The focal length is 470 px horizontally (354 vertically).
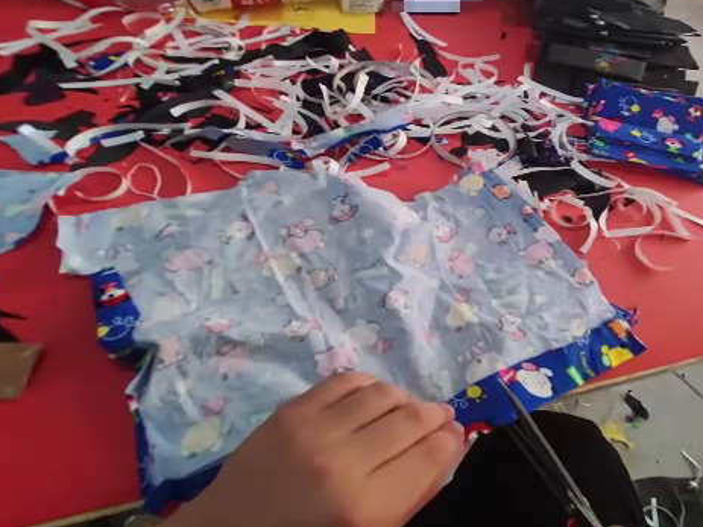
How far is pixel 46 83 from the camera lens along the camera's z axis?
421 millimetres

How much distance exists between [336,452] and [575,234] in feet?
0.848

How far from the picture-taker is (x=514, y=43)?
18.50 inches

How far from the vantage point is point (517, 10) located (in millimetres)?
504

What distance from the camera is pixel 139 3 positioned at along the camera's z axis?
463 mm

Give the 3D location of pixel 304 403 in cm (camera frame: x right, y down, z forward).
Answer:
(-1.8, 8.9, 27.2)

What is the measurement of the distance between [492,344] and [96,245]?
0.913 feet

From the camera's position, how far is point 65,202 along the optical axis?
1.238 ft

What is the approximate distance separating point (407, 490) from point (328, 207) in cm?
22.0

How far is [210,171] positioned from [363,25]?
0.292 meters

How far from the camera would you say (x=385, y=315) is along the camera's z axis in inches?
12.89

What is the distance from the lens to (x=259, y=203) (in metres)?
0.350

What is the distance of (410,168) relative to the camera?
389 mm

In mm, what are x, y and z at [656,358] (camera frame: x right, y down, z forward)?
(214, 88, 322)

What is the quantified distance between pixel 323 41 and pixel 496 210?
0.298m

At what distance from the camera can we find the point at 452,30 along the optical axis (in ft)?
1.605

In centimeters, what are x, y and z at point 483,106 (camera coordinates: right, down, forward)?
(12.8, -20.0, 41.6)
